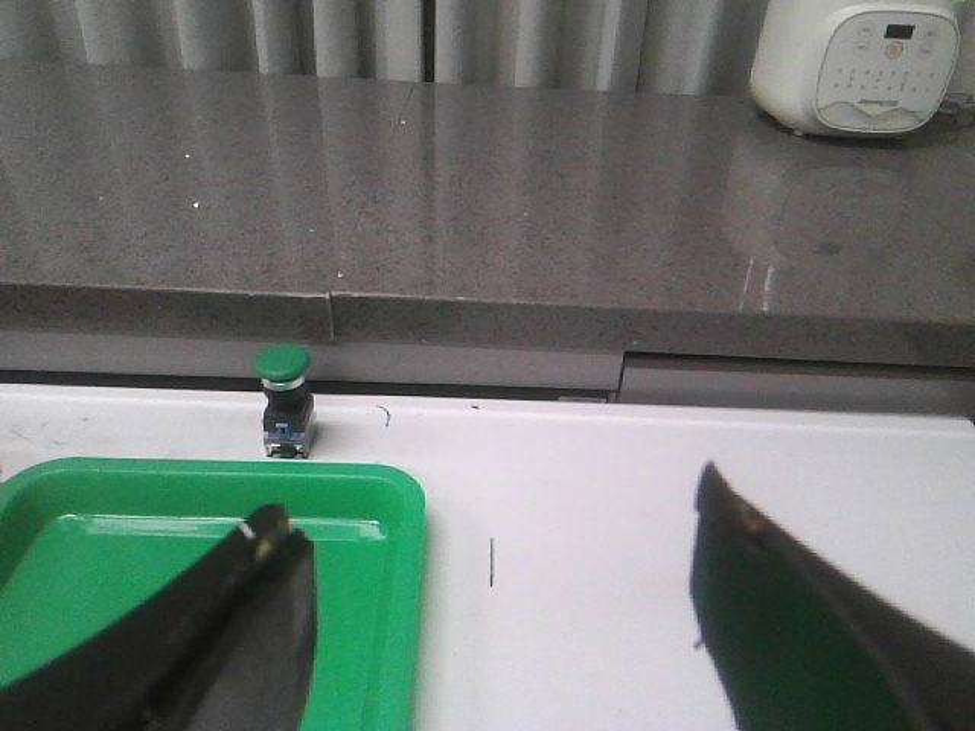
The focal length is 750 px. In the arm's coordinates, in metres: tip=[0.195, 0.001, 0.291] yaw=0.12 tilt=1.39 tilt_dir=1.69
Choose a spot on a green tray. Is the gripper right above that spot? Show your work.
Green tray: pixel (96, 532)
Going straight down, the gripper lands: below the image
Offset right in the image ~ -0.246 m
Offset up in the image ~ 0.261 m
Image right, in the arm's axes = (cos(yaw), sin(yaw)) = (cos(0.12), sin(0.12)) = (0.993, 0.120)
Image up, in the arm's axes = (-sin(yaw), cos(yaw)) = (-0.120, 0.993)
Move = offset right * image right + offset up * image up = -0.246 * (0.993, 0.120) + 0.261 * (-0.120, 0.993) = (-0.276, 0.230) m
Goal = tip + move = (0.195, 0.001) + (-0.276, 0.230) = (-0.081, 0.231) m
Length of the move = sqrt((-0.276)**2 + 0.230**2) = 0.359 m
Lined up (within 0.02 m)? 0.359 >= 0.02, so no
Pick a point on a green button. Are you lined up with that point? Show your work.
Green button: pixel (279, 364)
Going straight down, the gripper lands: below the image
Offset right in the image ~ -0.144 m
Offset up in the image ~ 0.347 m
Image right, in the arm's axes = (cos(yaw), sin(yaw)) = (cos(0.12), sin(0.12)) = (0.993, 0.120)
Image up, in the arm's axes = (-sin(yaw), cos(yaw)) = (-0.120, 0.993)
Move = offset right * image right + offset up * image up = -0.144 * (0.993, 0.120) + 0.347 * (-0.120, 0.993) = (-0.185, 0.327) m
Goal = tip + move = (0.195, 0.001) + (-0.185, 0.327) = (0.010, 0.328) m
Length of the move = sqrt((-0.185)**2 + 0.327**2) = 0.376 m
Lined up (within 0.02 m)? 0.376 >= 0.02, so no
